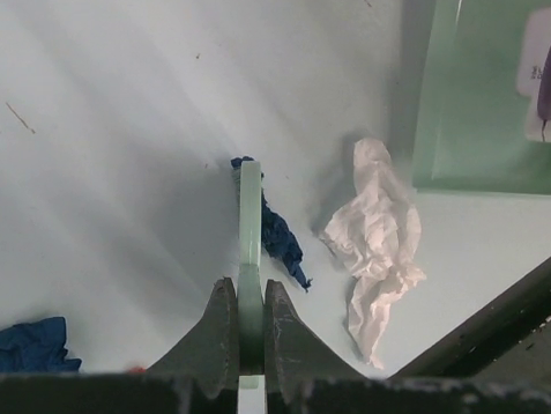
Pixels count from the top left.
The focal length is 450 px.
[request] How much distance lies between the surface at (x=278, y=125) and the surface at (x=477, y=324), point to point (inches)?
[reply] Roughly 8.7in.
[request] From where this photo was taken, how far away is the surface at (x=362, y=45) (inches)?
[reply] I'd say 12.2in.
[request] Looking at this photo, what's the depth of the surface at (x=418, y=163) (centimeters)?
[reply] It's roughly 32.6cm from the lens.
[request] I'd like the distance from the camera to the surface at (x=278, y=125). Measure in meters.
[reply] The depth is 0.310m.
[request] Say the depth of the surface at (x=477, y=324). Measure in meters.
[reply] Approximately 0.355m.
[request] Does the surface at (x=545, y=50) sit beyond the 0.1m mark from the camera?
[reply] Yes
